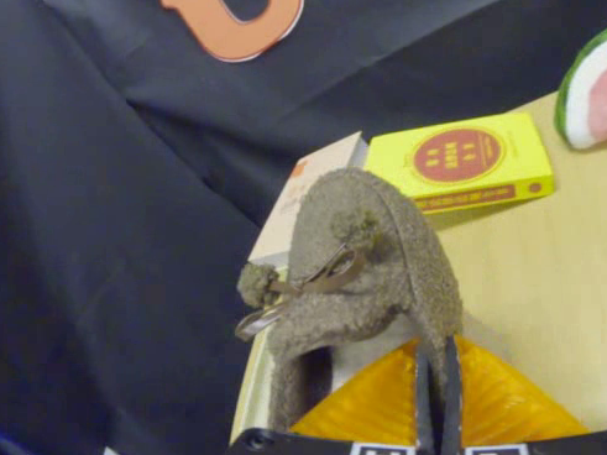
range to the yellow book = 508 mm
